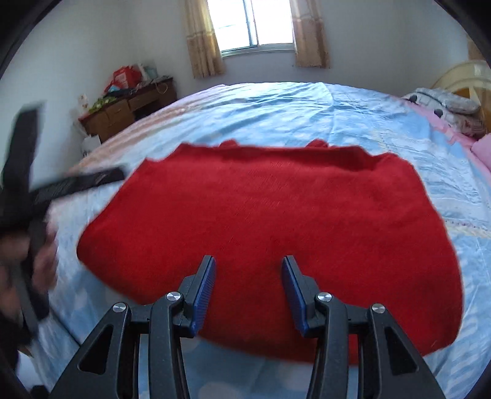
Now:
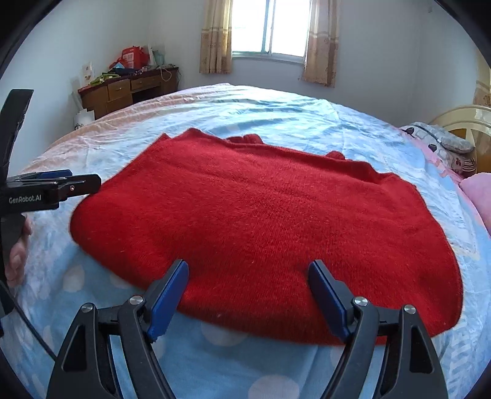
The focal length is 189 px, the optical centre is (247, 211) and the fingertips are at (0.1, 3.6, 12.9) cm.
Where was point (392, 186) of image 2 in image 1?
[386, 169]
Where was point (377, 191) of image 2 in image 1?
[365, 179]
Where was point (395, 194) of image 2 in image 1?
[389, 178]
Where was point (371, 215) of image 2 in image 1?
[356, 210]
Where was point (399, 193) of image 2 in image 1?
[394, 176]
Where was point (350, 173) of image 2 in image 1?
[335, 162]
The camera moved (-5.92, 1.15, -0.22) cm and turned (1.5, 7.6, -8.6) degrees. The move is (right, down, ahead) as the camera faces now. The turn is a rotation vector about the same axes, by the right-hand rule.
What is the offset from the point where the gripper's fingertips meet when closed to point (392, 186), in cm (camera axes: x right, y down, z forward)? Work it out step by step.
In image 1: (386, 169)
Lens distortion: too large to triangulate
Estimated depth ≈ 19.5 cm
Right of the camera ≈ 19.3 cm
Down from the camera ≈ -3.3 cm
From the fingertips = (right, down, depth) − fingertips = (19.3, -3.3, 19.5) − (0.1, 3.6, 12.9) = (19.2, -6.9, 6.6) cm
Would closing now pinch that exact spot? no
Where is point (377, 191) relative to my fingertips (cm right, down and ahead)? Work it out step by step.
In image 1: (365, 179)
Lens distortion: too large to triangulate
Estimated depth ≈ 18.5 cm
Right of the camera ≈ 15.4 cm
Down from the camera ≈ -2.4 cm
From the fingertips = (right, down, depth) − fingertips = (15.4, -2.4, 18.5) − (0.1, 3.6, 12.9) = (15.3, -6.0, 5.6) cm
Would closing now pinch that exact spot? no
